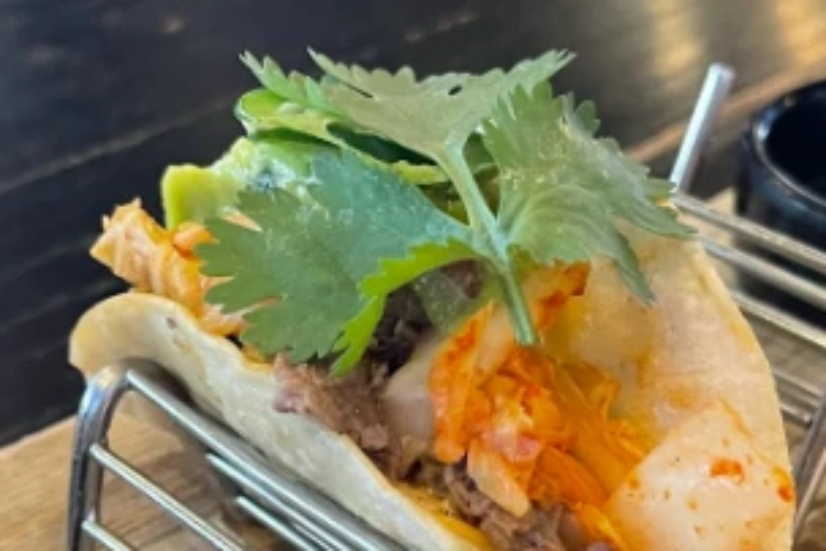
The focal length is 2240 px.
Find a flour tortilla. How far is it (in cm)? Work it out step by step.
Location: (593, 329)
Edge pixels: (72, 335), (789, 525)
Span in pixels = √((789 - 72)² + (525 - 335)²) = 742 px
True span ≈ 11.5 cm
Depth = focal length · true span / span in pixels = 2240 · 11.5 / 742 = 34.7 cm
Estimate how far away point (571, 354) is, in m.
0.35
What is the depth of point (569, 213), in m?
0.33
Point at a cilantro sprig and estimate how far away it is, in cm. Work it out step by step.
Location: (408, 196)
Edge pixels: (169, 218), (664, 185)
Span in pixels = √((664 - 169)² + (218 - 185)²) = 496 px
True span ≈ 7.4 cm
Depth = focal length · true span / span in pixels = 2240 · 7.4 / 496 = 33.4 cm
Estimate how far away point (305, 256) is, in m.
0.33
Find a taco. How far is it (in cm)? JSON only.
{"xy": [485, 367], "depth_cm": 32.8}
